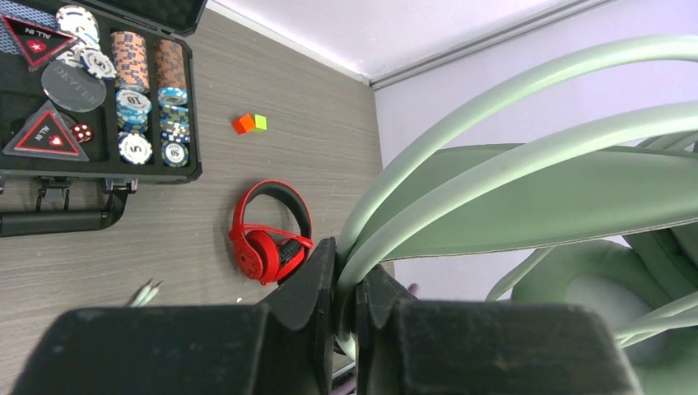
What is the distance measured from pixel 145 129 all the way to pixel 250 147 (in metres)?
0.214

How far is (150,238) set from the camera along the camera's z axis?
0.492 m

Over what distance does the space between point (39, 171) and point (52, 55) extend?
0.416ft

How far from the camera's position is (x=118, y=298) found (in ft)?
1.475

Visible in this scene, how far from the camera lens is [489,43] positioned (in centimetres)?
88.0

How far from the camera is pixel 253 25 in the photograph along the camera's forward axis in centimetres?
70.6

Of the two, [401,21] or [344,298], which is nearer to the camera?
[344,298]

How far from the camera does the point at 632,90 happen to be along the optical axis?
2.401ft

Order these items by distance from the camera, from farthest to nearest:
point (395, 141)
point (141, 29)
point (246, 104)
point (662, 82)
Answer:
point (395, 141), point (662, 82), point (246, 104), point (141, 29)

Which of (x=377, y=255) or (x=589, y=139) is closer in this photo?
(x=589, y=139)

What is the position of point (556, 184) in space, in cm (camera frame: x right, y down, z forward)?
(6.4, -0.5, 10.8)

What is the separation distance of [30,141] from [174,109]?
6.34 inches

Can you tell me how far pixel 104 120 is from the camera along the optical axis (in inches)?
16.59

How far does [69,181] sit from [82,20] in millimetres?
193

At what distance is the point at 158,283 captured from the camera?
491 mm

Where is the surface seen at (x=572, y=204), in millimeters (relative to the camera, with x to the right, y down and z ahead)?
(67, 1, 106)

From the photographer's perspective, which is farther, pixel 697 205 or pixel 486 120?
pixel 486 120

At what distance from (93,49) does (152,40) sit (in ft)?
0.274

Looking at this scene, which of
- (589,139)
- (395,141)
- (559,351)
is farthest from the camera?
(395,141)

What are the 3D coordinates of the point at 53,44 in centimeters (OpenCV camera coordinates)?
(-32.2, -16.9, 38.3)

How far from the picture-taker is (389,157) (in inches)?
41.24

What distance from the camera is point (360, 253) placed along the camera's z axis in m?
0.101

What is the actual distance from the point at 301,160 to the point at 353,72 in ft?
1.192
